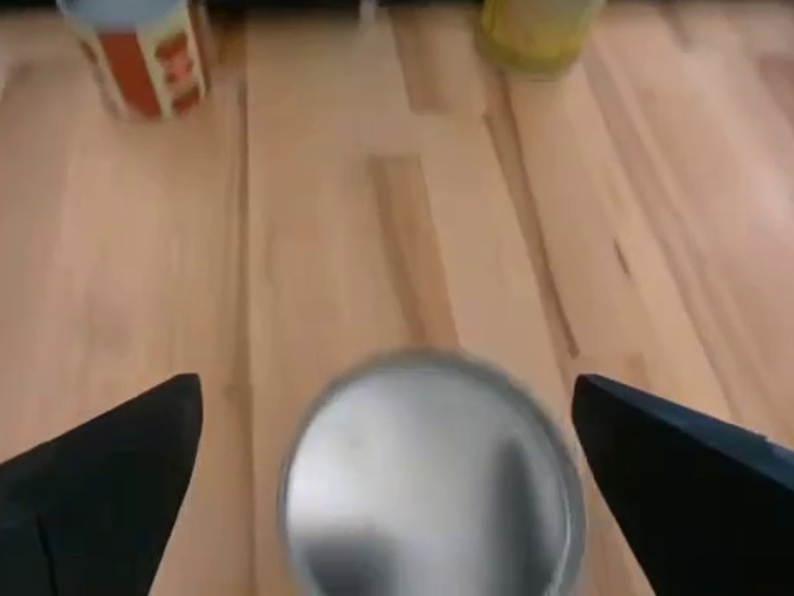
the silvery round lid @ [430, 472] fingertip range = 0.9 in
